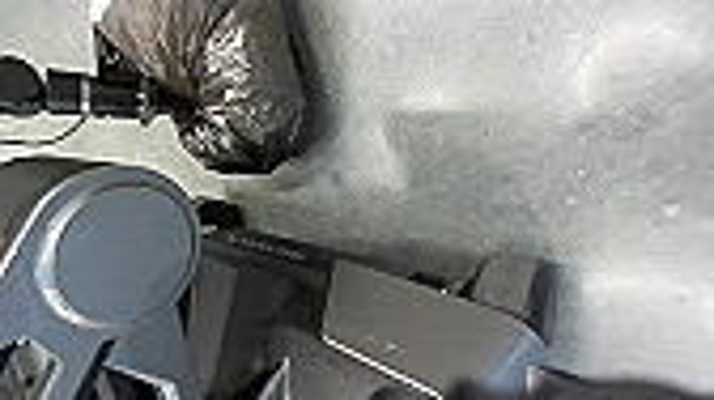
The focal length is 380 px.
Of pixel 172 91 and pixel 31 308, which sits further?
pixel 172 91

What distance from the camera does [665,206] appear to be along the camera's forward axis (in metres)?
0.385

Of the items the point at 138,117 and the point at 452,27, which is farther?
the point at 138,117

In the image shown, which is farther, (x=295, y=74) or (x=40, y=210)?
(x=295, y=74)

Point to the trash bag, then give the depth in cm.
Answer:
[252, 82], 50.2 cm

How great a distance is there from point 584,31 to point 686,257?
25.0cm

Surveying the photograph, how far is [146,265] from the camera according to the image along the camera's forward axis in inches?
11.08

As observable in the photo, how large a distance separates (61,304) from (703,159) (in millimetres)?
536

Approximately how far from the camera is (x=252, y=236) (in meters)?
0.550

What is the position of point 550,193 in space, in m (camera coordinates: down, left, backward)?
(-0.007, -0.225, -0.443)

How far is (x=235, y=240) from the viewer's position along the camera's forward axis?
0.528 metres

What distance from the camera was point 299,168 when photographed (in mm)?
657

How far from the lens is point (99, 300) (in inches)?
10.09

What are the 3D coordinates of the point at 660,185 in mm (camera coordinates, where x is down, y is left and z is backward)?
(-15, -306, -383)

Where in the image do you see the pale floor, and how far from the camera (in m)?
(478,159), 0.482 m

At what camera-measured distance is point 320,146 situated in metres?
0.620

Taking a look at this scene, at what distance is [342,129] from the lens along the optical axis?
587 millimetres

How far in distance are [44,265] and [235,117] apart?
0.326 metres

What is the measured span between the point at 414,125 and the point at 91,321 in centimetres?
41.0
